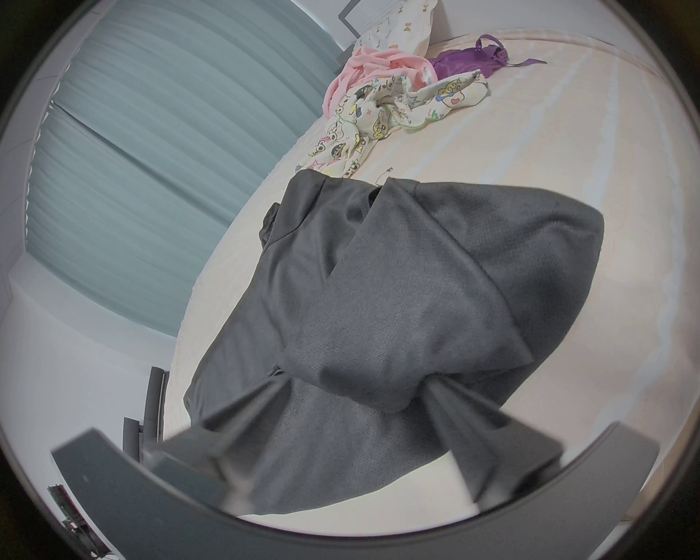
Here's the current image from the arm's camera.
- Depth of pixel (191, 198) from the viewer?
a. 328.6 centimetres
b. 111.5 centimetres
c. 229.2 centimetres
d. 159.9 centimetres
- b
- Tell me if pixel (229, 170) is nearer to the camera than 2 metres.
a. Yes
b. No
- a
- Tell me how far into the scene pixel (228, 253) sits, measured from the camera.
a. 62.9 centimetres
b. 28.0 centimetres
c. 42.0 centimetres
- a
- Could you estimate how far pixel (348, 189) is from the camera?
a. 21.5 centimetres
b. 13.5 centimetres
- a
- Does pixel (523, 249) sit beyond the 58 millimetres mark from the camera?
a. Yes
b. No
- a
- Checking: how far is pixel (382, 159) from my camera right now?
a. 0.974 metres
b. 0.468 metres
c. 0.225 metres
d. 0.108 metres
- c
